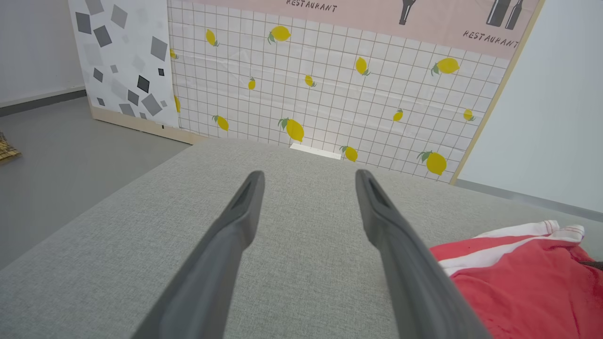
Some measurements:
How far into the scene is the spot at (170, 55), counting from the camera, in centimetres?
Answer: Depth: 94.0cm.
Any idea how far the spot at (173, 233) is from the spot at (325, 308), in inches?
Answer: I get 7.0in.
